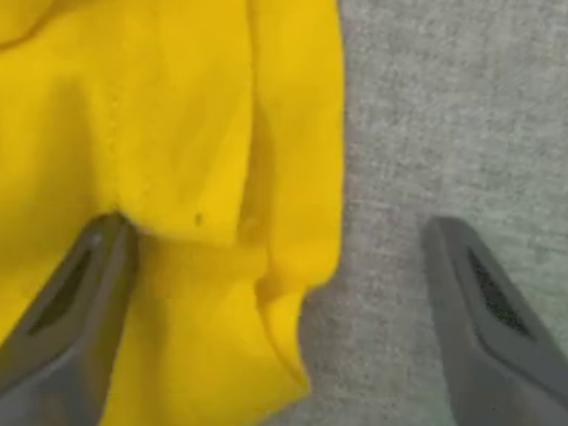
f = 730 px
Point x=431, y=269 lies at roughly 97 millimetres from the camera.
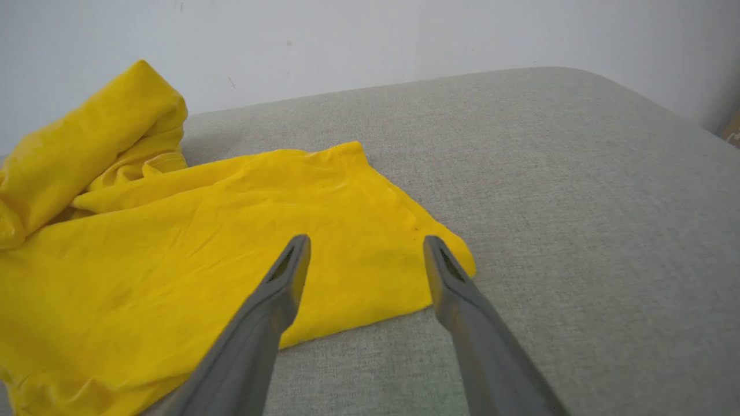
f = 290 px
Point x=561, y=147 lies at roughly 215 millimetres from the camera.
